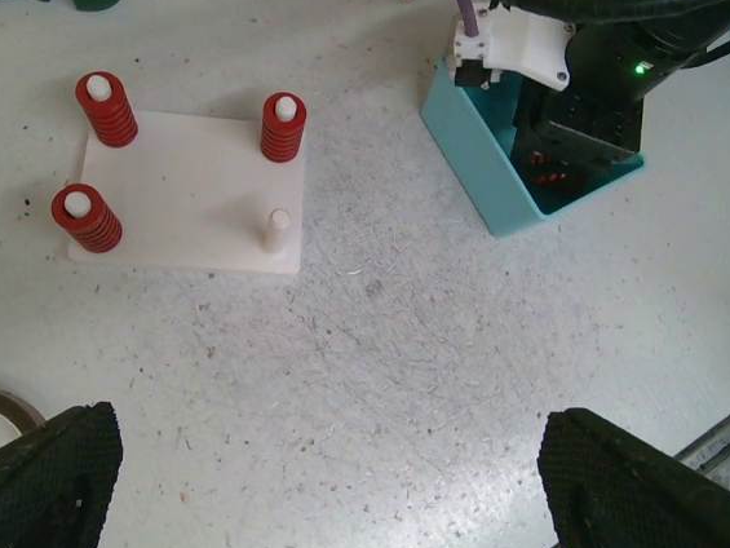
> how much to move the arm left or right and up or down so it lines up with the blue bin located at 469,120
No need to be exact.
97 millimetres right, 4 millimetres up
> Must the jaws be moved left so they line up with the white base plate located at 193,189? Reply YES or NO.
YES
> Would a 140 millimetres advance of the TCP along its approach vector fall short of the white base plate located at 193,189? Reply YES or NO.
YES
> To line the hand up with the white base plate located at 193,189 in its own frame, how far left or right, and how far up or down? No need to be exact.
106 millimetres left, 41 millimetres down
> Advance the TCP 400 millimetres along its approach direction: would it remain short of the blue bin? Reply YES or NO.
NO
